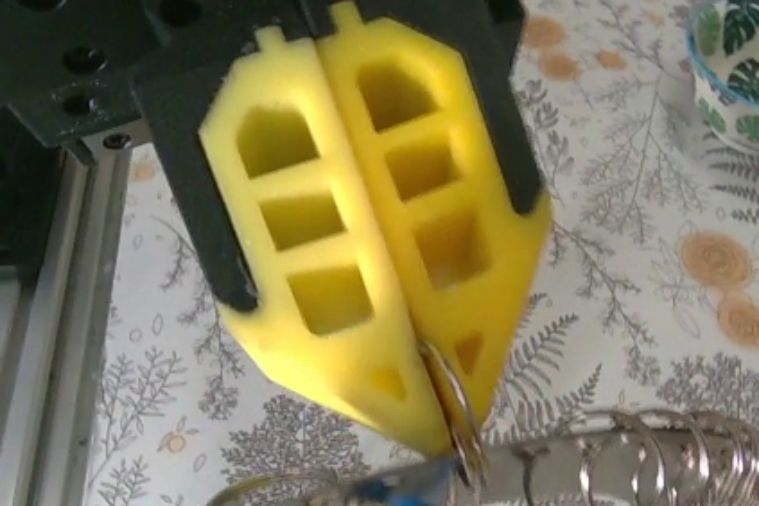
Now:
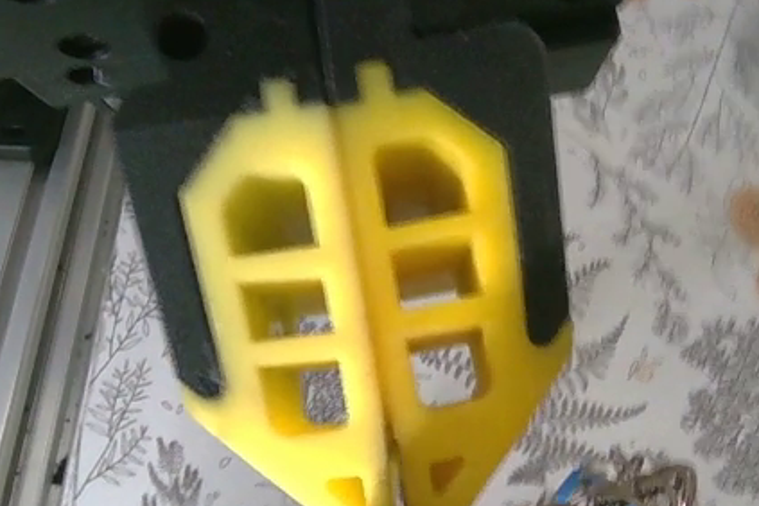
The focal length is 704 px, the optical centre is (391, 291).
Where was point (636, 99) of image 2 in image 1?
[581, 164]
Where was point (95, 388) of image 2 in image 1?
[94, 489]
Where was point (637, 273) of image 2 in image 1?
[605, 322]
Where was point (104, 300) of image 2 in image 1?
[97, 403]
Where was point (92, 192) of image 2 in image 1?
[78, 303]
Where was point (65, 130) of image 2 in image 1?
[49, 247]
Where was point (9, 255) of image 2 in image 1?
[1, 370]
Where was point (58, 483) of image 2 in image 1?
out of view
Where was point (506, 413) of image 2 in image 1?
moved
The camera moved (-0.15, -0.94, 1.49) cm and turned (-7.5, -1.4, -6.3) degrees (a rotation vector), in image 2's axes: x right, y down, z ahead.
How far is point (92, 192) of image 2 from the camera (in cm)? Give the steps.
Same point in image 1: (78, 303)
Lens distortion: small
Corrected for the turn = (78, 303) rotated by (7.5, 1.4, 6.3) degrees = (101, 177)
Disparity in y = 177 − 192 = -15 px
Pixels from centre = 177 − 291 = -114 px
Depth = (focal length × move down − pixels from centre × move ahead) ÷ disparity = (704 × (-0.94) − (-114) × 1.49) ÷ (-15) = (-661.76 − (-169.86)) ÷ (-15) = -491.9 ÷ (-15) = 32.8 cm
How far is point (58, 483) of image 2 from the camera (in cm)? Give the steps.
Same point in image 1: out of view, so can't triangulate
Estimated depth ≈ 27.6 cm
